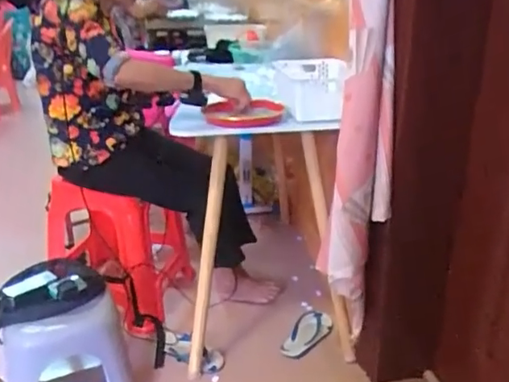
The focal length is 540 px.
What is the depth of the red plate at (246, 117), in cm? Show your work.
Endpoints: (204, 115), (285, 111)
Actual size ≈ 21.1 cm
Size in the image = √((285 - 204)² + (115 - 111)²) = 81 px
Distance from the camera = focal length × actual size / size in the image = 540 × 21.1 / 81 = 140.7 cm
